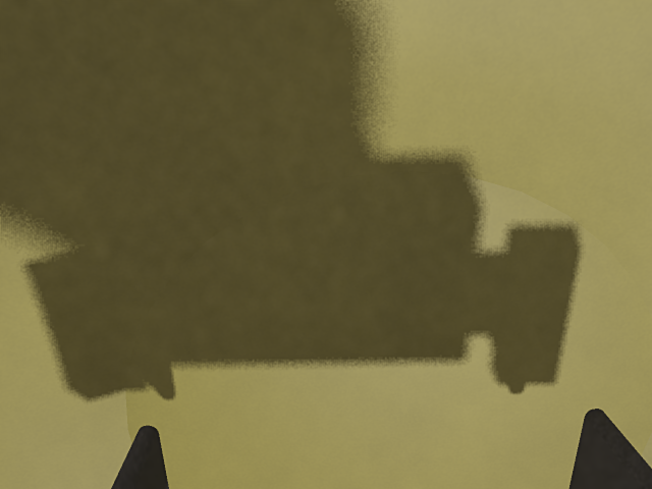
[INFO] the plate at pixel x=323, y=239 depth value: 10.4 centimetres
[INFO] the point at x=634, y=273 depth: 10.7 centimetres
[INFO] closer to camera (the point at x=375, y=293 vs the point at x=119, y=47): The point at x=119, y=47
